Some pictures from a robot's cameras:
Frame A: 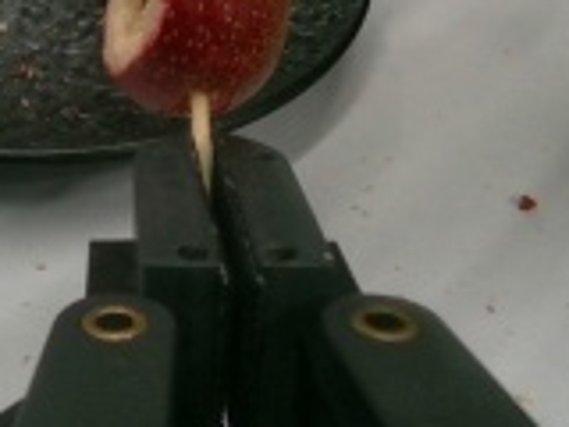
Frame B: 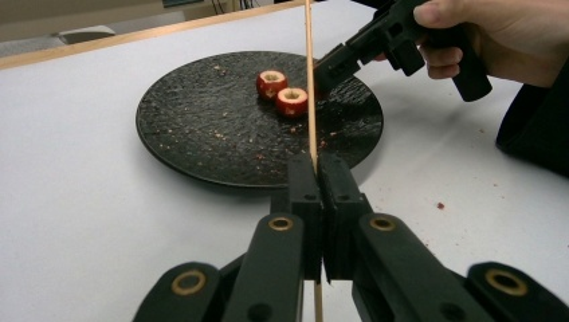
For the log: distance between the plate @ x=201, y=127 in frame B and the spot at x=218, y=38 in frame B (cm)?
about 23.3 centimeters

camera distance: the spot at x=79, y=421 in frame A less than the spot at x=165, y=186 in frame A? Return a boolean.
true

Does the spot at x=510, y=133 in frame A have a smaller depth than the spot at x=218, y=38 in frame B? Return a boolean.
true

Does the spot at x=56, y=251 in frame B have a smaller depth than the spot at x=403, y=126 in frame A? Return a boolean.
true

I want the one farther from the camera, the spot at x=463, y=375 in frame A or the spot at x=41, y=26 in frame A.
the spot at x=41, y=26 in frame A

